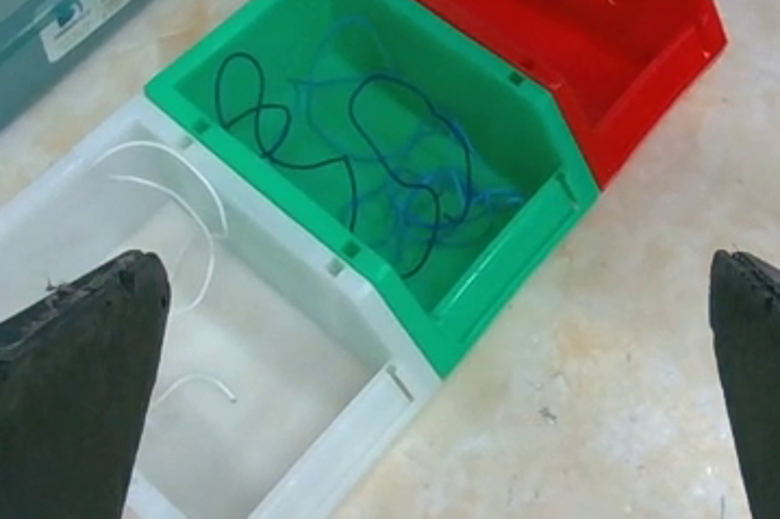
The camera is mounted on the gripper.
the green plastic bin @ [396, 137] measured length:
0.182 metres
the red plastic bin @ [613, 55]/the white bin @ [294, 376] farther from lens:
The red plastic bin
